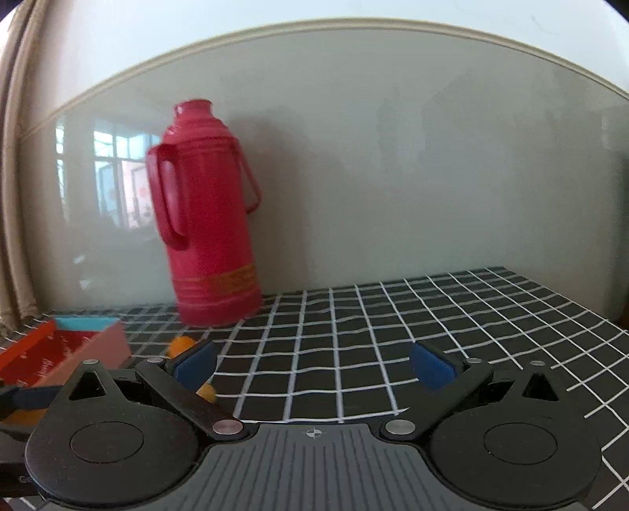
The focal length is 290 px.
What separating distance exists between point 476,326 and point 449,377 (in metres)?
0.294

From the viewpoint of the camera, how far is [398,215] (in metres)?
0.532

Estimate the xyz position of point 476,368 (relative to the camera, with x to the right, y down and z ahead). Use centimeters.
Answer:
(5.1, 3.1, 7.8)

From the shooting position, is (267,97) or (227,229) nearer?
(227,229)

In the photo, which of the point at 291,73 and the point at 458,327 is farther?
the point at 291,73

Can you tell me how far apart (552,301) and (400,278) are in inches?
11.68

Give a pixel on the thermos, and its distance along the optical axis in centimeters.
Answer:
(212,235), 40.9 centimeters

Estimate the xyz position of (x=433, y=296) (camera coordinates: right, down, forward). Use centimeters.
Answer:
(19.4, 4.2, 44.1)

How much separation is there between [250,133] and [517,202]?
0.575 metres

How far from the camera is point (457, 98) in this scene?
1.555ft

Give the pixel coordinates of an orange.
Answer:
(181, 346)

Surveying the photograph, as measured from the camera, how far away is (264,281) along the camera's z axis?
563 mm

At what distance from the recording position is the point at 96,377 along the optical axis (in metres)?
0.068

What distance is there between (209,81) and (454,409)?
637 mm

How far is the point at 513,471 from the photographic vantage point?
3.5 cm

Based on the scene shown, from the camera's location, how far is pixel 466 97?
472 millimetres

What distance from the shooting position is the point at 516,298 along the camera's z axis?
38.1cm

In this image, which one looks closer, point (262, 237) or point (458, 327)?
point (458, 327)

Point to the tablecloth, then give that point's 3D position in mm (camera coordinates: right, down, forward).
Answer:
(393, 334), at (100, 79, 349)

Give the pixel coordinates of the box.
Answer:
(59,353)

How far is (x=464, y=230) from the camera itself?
21.03 inches
